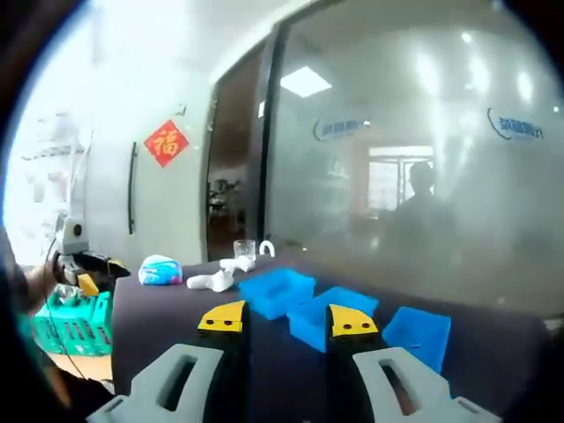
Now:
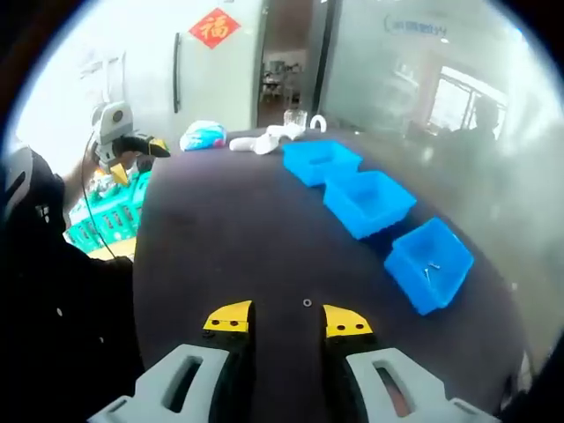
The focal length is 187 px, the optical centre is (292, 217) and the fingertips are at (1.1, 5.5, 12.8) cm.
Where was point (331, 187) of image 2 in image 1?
[295, 319]
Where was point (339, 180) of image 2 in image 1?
[300, 309]
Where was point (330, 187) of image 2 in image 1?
[293, 319]
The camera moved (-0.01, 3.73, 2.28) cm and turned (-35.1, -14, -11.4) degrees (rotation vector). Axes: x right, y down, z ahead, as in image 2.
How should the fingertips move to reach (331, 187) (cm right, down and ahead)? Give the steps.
Match in image 1: (295, 319)
Lens distortion: too large to triangulate
Depth by eye: about 31.6 cm
Right of the camera: about 6.9 cm
Down from the camera: about -5.2 cm
Offset = (right, down, depth) - fingertips = (6.9, -5.2, 31.6) - (1.1, 5.5, 12.8) = (5.8, -10.7, 18.8) cm
Between the fingers? no
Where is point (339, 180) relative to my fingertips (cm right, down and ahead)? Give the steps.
Match in image 1: (300, 309)
Lens distortion: too large to triangulate
Depth by eye: about 33.9 cm
Right of the camera: about 9.0 cm
Down from the camera: about -7.0 cm
Offset = (right, down, depth) - fingertips = (9.0, -7.0, 33.9) - (1.1, 5.5, 12.8) = (7.9, -12.5, 21.1) cm
Between the fingers? no
